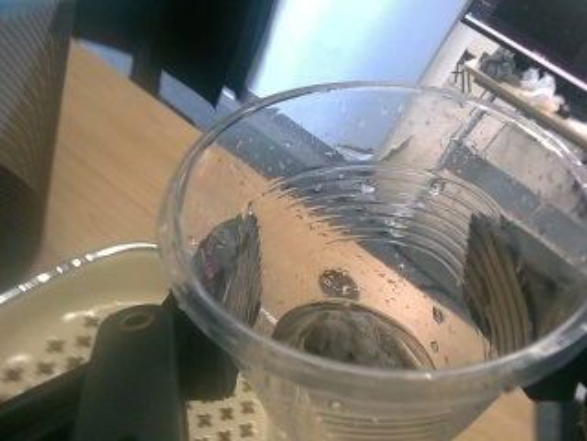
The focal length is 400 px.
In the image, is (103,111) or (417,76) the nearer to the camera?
(103,111)

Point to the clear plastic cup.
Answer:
(391, 267)

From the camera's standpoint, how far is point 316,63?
1.73 m

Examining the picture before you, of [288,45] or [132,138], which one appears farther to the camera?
[288,45]

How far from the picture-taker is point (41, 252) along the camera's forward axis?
0.34 metres

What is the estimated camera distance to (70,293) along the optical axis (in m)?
0.20

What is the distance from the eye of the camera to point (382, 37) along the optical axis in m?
1.55

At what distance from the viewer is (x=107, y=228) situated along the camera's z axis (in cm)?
38.6

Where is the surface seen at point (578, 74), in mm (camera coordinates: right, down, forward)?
(1072, -549, 1397)

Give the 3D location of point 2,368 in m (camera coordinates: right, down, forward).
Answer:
(-0.120, 0.062, 0.176)

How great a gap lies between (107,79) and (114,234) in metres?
0.29

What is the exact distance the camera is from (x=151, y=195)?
43.8 centimetres

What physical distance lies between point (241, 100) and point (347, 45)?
60.8 cm

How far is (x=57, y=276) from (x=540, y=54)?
1.76 meters

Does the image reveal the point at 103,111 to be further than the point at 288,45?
No

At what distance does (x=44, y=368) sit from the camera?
0.18m

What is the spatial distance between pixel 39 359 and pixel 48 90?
16.9 centimetres

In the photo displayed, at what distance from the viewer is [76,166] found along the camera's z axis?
429 millimetres
